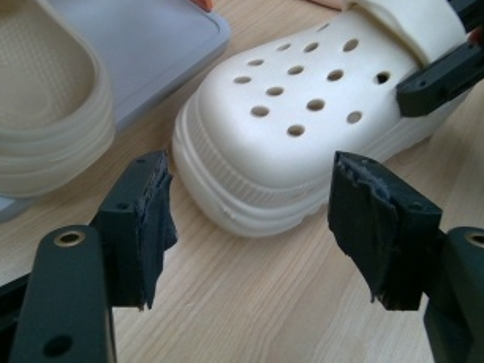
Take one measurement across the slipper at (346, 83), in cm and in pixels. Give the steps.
Physical span ≈ 16.1 cm
Edges: (188, 191), (453, 12)
Apparent span = √((453 - 188)² + (191 - 12)²) = 320 px
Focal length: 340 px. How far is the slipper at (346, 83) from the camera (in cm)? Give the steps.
Distance = focal length · physical span / apparent span = 340 · 16.1 / 320 = 17.1 cm
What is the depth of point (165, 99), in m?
0.252
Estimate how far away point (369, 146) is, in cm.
18.6
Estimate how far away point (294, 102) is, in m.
0.169
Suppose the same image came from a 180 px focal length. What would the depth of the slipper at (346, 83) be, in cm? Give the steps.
Distance = focal length · physical span / apparent span = 180 · 16.1 / 320 = 9.1 cm
